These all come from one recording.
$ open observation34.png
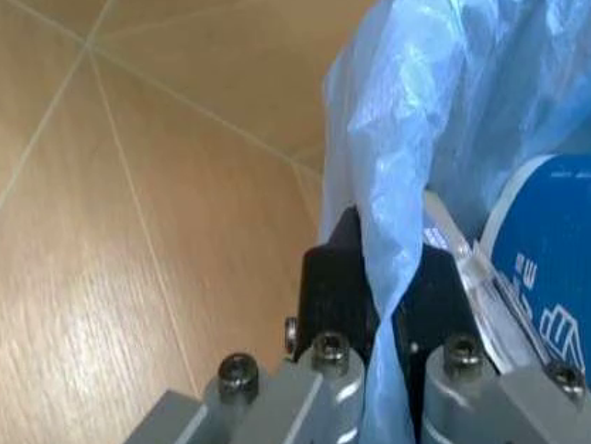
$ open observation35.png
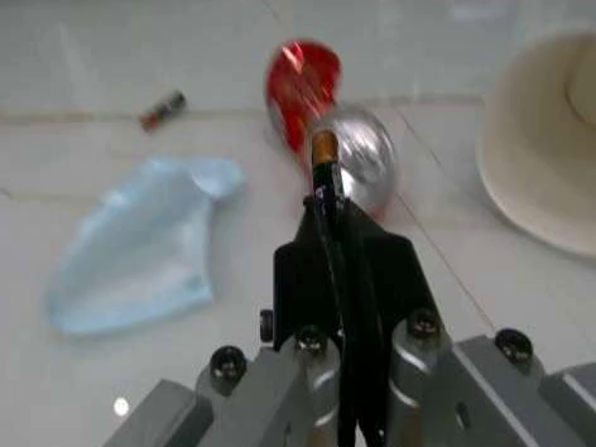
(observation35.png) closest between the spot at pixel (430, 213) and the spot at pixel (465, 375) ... The spot at pixel (465, 375)
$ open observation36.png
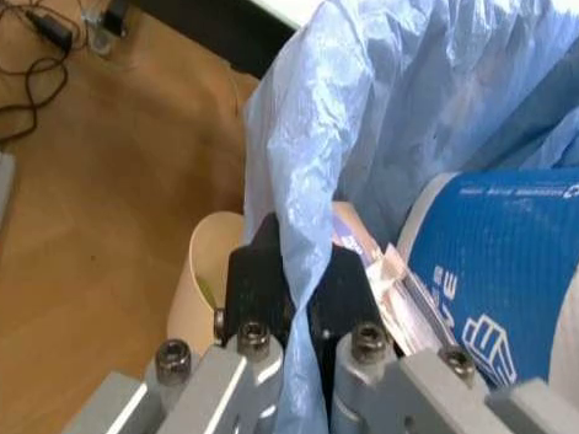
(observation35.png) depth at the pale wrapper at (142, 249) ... 25.3cm
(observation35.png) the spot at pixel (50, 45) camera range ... 53.5cm
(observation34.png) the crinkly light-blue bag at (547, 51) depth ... 14.3cm
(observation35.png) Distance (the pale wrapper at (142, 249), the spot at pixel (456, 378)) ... 21.6cm
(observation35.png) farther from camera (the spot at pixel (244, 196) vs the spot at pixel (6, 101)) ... The spot at pixel (6, 101)
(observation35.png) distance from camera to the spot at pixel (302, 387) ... 8.0cm
